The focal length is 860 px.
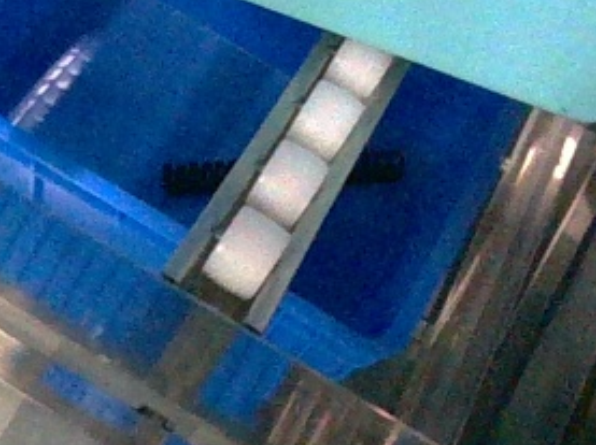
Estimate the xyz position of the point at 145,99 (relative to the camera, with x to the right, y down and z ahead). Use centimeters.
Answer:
(-14.4, -11.4, 81.8)

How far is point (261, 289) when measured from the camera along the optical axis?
31.2cm

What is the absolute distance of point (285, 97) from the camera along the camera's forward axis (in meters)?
0.373

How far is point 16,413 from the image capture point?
920 millimetres

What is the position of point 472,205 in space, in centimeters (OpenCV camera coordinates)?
(13.6, -1.1, 71.9)

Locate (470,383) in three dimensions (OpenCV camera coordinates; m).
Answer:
(0.152, 0.145, 0.782)

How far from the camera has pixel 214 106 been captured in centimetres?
82.9

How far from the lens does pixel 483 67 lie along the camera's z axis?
0.372 metres

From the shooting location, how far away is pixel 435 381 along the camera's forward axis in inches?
31.08

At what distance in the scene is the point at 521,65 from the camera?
36.3cm

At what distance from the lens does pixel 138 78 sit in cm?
82.4

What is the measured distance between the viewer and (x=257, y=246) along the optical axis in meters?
0.315
